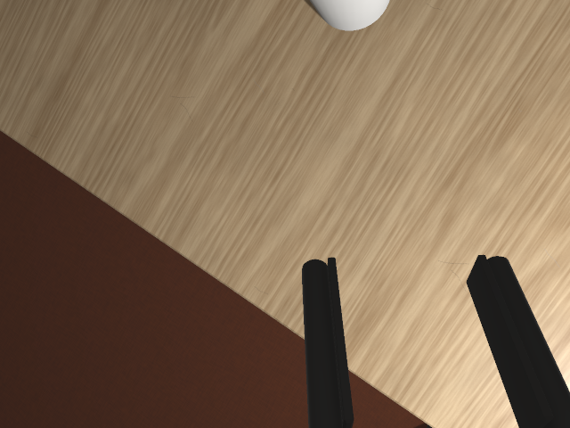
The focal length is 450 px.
quick check: point (x=182, y=79) or point (x=522, y=116) closer to cam?
[A] point (x=182, y=79)
[B] point (x=522, y=116)
Answer: B
Report the depth value at point (x=114, y=349).
[A] 1.164 metres
[B] 2.378 metres
Answer: A
what is distance of point (x=313, y=321) to the camera
[A] 0.123 metres
[B] 0.085 metres
Answer: B
Please compute the straight-line distance between point (x=182, y=79) and point (x=522, y=116).
[A] 0.537 metres
[B] 0.264 metres
[C] 0.129 metres
[D] 1.095 metres
Answer: B
